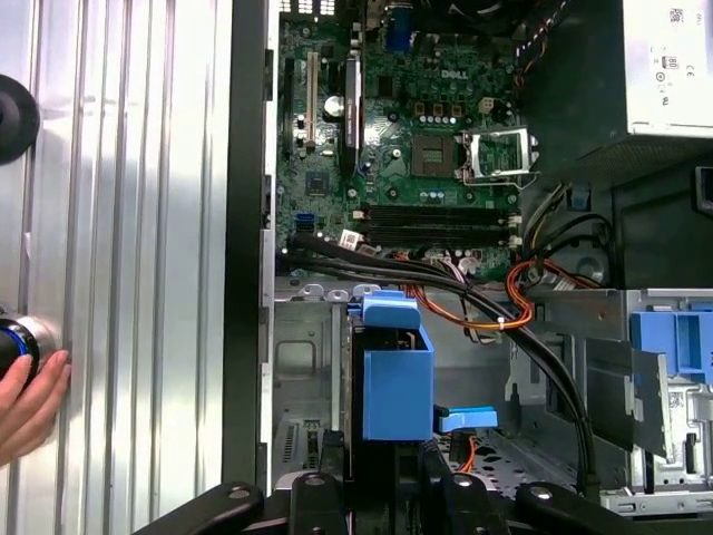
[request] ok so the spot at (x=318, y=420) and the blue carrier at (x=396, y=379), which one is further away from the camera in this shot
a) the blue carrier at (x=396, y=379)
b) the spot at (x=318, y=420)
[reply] b)
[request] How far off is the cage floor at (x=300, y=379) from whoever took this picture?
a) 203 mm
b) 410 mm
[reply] b)
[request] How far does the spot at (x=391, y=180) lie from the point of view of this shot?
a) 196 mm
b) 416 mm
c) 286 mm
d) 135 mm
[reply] b)
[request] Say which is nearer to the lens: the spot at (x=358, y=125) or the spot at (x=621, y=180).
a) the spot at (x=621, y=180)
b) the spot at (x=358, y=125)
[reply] b)
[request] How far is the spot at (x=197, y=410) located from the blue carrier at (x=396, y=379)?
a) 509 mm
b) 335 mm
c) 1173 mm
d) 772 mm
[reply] b)
